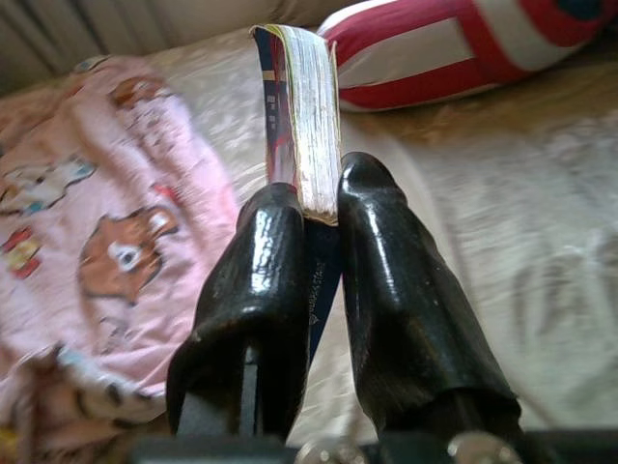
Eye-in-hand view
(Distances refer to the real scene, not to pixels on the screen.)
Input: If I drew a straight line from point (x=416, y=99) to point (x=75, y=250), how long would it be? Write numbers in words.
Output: Sixty-seven centimetres
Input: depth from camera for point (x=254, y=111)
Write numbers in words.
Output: Eighty-eight centimetres
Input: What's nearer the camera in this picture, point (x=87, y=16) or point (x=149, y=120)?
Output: Point (x=149, y=120)
